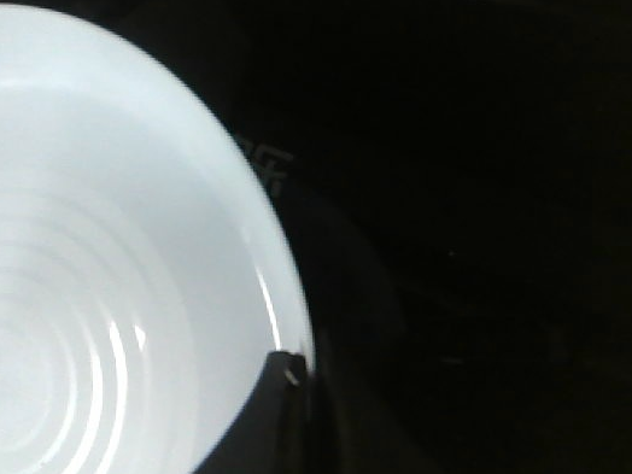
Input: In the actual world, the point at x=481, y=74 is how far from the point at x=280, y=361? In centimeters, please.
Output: 11.0 cm
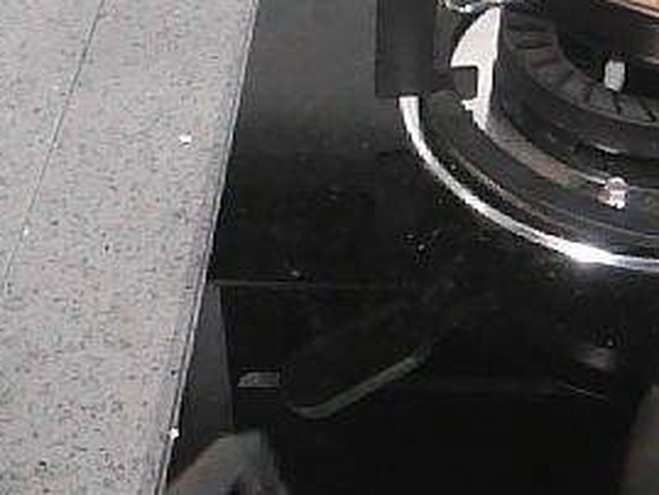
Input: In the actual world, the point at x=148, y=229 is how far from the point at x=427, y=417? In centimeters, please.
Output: 11.9 cm
